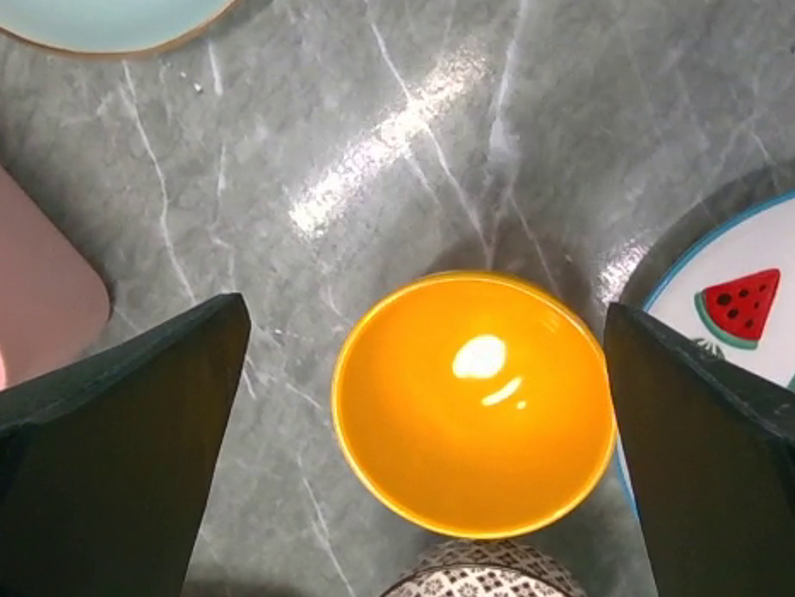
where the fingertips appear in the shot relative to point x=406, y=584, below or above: Above.
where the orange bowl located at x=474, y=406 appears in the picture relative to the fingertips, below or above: Below.
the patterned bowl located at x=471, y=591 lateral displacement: Right 14 mm.
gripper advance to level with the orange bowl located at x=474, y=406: 50 mm.
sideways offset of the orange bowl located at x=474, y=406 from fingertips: Right 16 mm.
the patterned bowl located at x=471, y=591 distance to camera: 267 mm.
